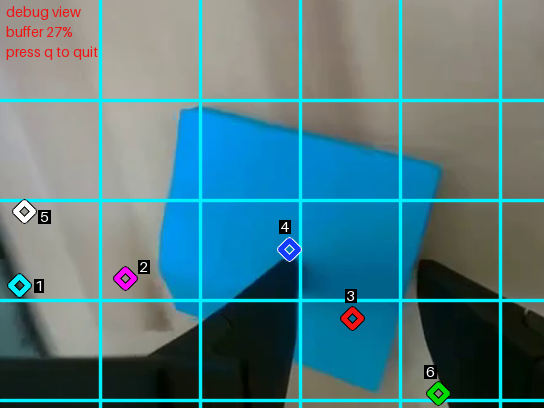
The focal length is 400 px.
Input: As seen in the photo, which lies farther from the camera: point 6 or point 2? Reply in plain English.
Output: Point 2 is deeper.
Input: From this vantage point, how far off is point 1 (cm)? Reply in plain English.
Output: Close to 22 centimeters.
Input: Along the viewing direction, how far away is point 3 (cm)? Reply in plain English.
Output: Estimated at 11 centimeters.
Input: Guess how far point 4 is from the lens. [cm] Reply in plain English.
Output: Roughly 11 centimeters from the viewpoint.
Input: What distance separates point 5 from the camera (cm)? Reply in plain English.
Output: The depth is 19 centimeters.
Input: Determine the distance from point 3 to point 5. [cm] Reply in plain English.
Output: I'd say 16 centimeters.
